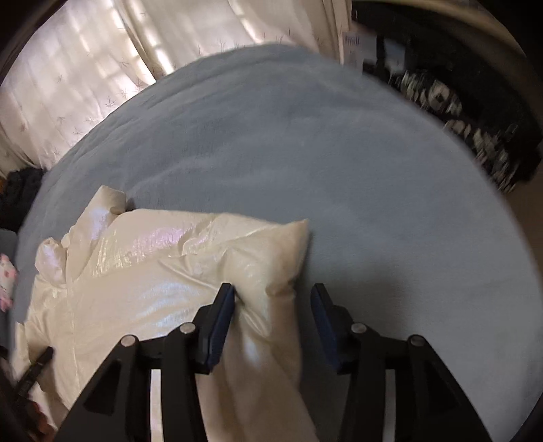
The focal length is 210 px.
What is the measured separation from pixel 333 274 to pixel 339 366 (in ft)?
0.301

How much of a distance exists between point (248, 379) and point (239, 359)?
12 mm

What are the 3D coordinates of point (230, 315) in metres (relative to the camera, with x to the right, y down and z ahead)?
(-0.022, 0.042, 0.104)

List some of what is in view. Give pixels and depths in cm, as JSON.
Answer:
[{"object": "bed cover", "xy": [322, 143], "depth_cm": 22.1}]

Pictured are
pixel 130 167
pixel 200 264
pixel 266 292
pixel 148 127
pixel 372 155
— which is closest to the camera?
pixel 266 292

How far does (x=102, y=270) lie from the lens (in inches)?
6.13

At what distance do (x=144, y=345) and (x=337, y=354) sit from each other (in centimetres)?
7.7

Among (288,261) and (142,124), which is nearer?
(288,261)

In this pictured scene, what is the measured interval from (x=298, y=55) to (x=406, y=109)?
374mm

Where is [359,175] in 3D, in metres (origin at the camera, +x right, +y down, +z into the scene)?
(0.087, -0.059, 0.189)

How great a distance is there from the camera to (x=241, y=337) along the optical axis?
0.100m

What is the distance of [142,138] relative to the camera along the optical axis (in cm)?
33.7

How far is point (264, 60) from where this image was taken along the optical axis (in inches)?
16.83

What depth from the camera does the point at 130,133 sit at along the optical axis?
1.237ft

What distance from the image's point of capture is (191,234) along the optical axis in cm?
15.4

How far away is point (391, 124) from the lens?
0.222 m

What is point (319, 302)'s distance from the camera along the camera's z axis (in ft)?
0.324

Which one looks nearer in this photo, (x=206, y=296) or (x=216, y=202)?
(x=206, y=296)
